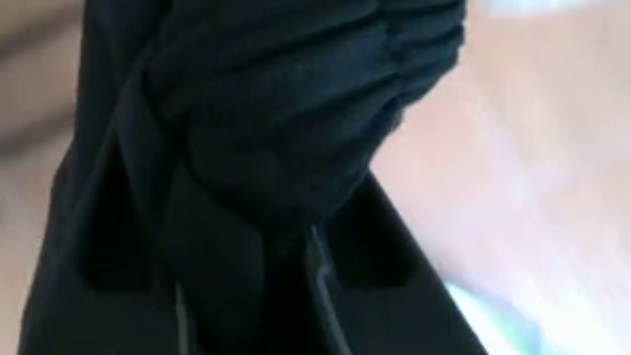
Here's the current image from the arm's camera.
- Pixel (445, 186) — depth (m)?
- About 1.34 m
- am i right that pixel (566, 56) is further from camera than pixel (7, 134)
- Yes
- What depth would a depth sensor at the camera report for pixel (623, 9) (m)?
- About 1.47 m
